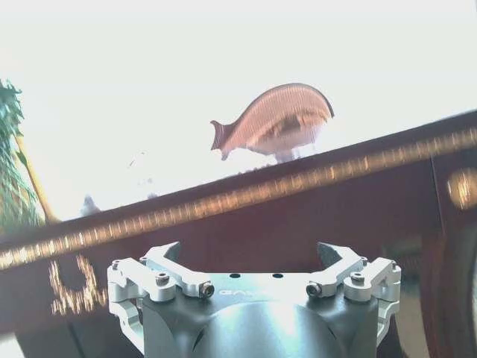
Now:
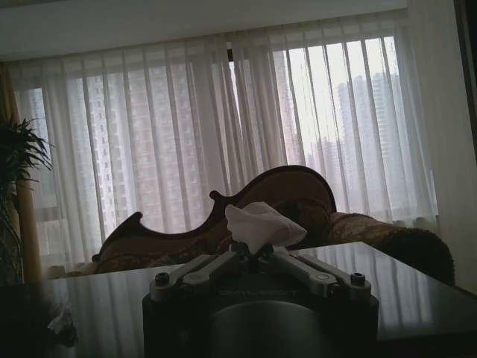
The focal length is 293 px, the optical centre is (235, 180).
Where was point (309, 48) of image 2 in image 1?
out of view
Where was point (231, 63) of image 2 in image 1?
out of view
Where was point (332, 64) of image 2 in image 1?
out of view
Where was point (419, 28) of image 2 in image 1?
out of view
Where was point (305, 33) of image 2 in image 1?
out of view
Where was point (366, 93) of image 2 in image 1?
out of view
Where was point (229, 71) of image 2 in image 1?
out of view
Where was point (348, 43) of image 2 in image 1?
out of view
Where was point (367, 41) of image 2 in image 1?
out of view
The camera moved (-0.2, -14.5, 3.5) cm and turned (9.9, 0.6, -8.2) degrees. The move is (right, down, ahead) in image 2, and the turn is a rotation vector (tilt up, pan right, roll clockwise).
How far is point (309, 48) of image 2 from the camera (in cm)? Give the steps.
In image 1: out of view, so can't triangulate
Depth ≈ 264.6 cm
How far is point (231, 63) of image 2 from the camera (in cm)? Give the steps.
In image 1: out of view, so can't triangulate
Depth ≈ 266.0 cm
